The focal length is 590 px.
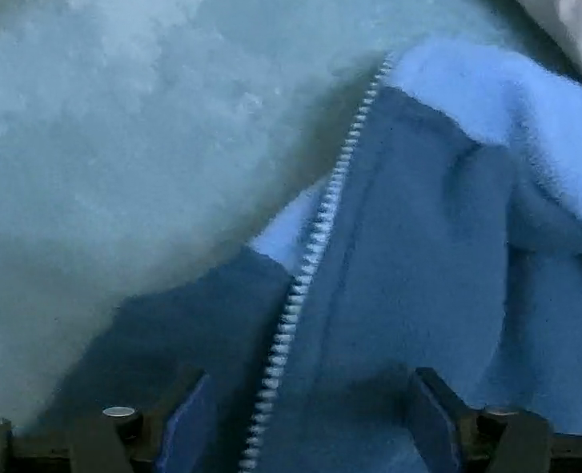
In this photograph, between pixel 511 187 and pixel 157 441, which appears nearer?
pixel 157 441

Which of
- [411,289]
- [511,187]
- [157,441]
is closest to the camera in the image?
[157,441]

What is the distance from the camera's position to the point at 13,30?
270 millimetres

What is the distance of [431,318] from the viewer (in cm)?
15.4

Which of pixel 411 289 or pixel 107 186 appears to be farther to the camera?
pixel 107 186

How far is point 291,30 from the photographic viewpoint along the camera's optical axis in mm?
274

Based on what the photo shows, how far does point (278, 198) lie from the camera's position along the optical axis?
25.5cm

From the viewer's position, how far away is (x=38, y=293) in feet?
0.788

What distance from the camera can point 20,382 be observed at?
23.0 centimetres

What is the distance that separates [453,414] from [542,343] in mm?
141

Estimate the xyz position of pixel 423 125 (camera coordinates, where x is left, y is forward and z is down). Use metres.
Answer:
(-0.045, 0.200, -0.038)

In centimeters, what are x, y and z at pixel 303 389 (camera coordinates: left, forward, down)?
(-0.3, 14.2, 3.7)

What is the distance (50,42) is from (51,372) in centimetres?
15.7

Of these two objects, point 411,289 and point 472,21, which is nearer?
point 411,289

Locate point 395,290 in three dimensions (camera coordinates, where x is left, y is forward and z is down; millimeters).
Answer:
(-27, 156, 14)

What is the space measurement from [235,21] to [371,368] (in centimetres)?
19.3

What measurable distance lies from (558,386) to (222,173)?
0.545 feet

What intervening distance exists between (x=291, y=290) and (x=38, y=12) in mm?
216

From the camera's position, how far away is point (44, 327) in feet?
0.777

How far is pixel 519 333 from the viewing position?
226 millimetres

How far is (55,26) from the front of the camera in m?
0.271

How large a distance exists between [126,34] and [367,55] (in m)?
0.116

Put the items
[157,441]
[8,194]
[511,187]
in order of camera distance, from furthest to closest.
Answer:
[8,194]
[511,187]
[157,441]
